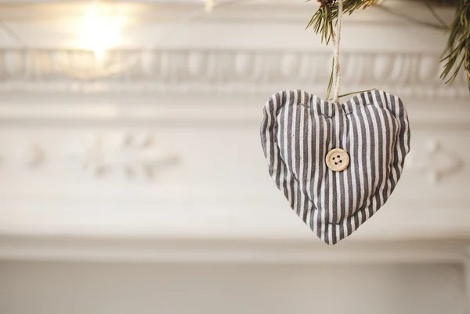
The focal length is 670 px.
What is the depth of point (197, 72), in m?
0.637
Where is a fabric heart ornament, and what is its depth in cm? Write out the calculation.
Location: (334, 156)
Opposite edges: (264, 118), (394, 188)
Size in pixels = √((394 − 264)² + (188 − 118)²) = 148 px
Physical size ≈ 9.4 cm
Distance = focal length × physical size ÷ size in pixels = 670 × 9.4 ÷ 148 = 42.6 cm
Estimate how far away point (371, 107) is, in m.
0.433
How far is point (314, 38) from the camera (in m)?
0.628
